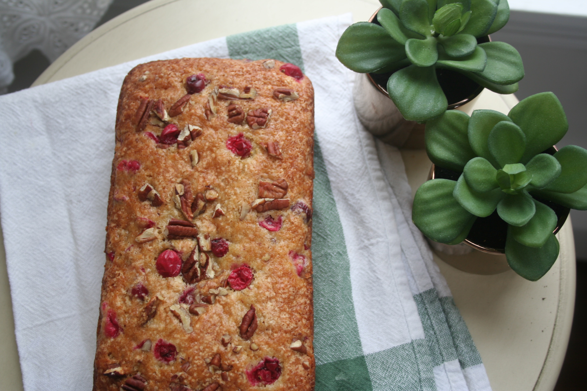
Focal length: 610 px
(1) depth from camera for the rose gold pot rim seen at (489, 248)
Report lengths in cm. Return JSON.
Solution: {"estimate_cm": 33.1}
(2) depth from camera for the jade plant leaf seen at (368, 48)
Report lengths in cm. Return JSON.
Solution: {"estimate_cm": 33.5}
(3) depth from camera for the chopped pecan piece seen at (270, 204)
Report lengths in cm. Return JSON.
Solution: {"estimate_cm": 33.6}
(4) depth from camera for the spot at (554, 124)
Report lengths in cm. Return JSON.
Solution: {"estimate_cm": 31.0}
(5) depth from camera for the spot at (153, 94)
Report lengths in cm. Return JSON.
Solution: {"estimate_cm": 35.4}
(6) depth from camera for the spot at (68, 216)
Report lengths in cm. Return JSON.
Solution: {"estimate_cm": 39.0}
